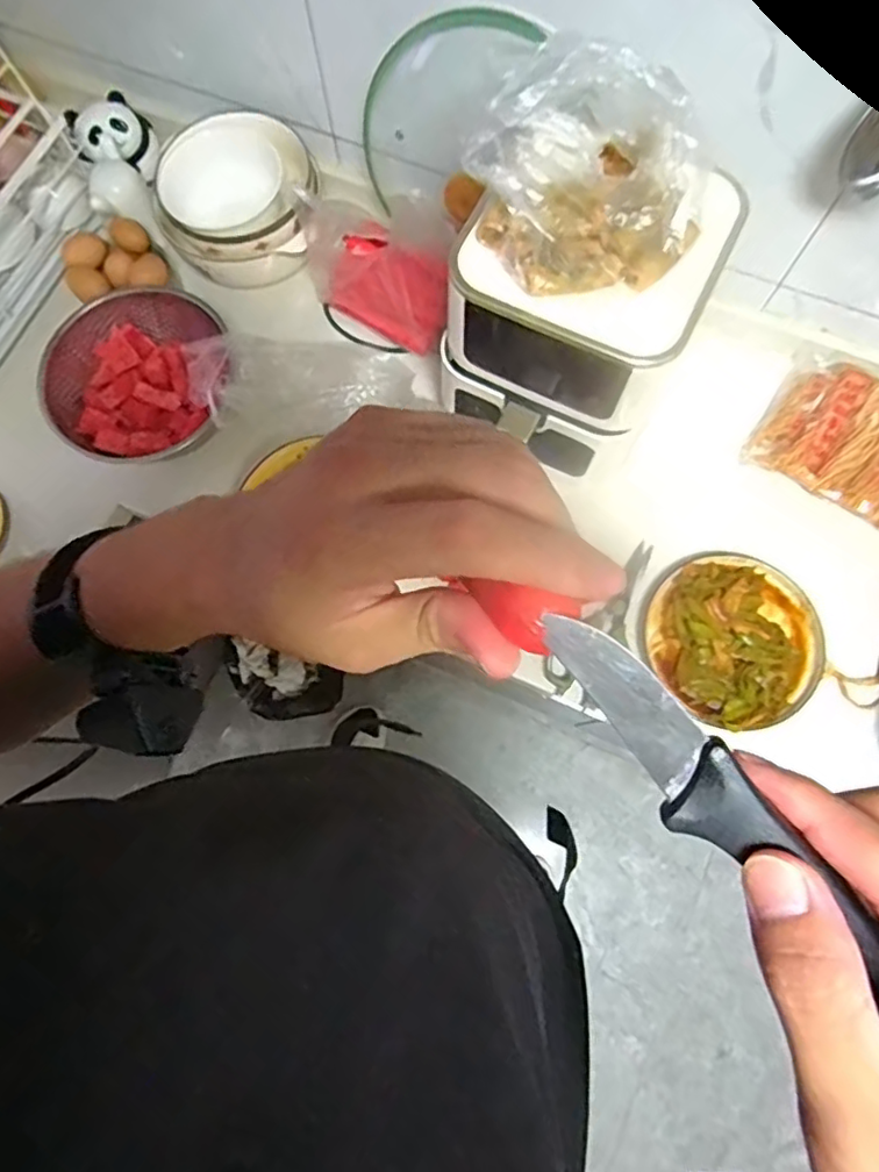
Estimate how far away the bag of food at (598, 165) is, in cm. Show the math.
Edges: (583, 37), (583, 292)
Actual size ~ 21.0 cm
Apparent size = 292 - 37 = 255 px
Focal length ~ 660 px
Distance = focal length * actual size / apparent size = 660 * 21.0 / 255 = 54.4 cm
